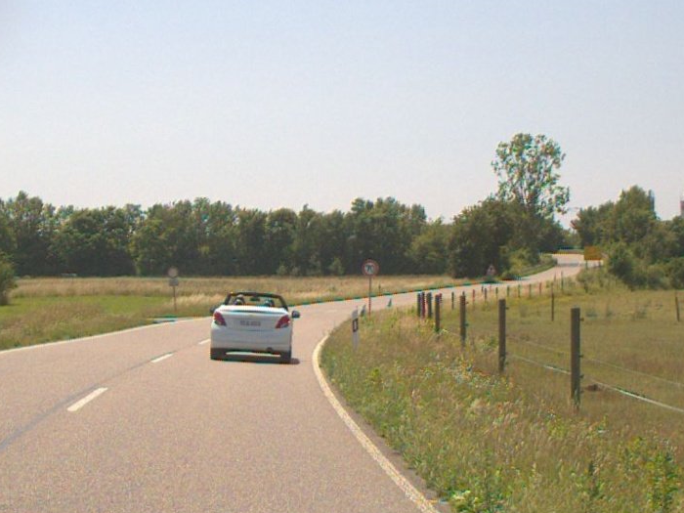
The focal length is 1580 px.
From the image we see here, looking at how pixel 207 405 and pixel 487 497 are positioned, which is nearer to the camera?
pixel 487 497

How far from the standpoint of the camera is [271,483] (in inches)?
472

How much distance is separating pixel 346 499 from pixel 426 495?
634 millimetres

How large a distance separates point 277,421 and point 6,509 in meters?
7.39

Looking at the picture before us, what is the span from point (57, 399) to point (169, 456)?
628 cm

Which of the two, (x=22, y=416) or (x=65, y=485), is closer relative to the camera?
(x=65, y=485)

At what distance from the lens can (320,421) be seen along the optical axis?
1758 cm

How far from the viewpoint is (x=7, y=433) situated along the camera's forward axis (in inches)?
598

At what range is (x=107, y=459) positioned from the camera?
13145 mm

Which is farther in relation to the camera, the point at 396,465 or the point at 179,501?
the point at 396,465

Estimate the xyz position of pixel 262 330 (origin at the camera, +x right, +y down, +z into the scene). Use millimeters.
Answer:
(-1607, 1428, 31641)

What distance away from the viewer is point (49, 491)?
11121 millimetres

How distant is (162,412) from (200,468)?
17.8 feet

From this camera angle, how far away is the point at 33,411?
699 inches

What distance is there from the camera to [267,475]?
12489mm

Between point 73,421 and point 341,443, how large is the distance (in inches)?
127

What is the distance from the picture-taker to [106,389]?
70.8ft

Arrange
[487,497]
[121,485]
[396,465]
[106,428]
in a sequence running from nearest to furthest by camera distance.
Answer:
[487,497] < [121,485] < [396,465] < [106,428]

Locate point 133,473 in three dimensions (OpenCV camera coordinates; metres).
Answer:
(-1.63, 1.63, 12.26)

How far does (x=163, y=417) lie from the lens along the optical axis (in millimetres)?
17391

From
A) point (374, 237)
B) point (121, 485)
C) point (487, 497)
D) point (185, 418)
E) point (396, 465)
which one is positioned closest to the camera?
point (487, 497)

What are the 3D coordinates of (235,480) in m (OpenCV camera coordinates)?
(-0.82, 1.64, 12.06)

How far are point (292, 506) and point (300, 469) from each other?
2256mm
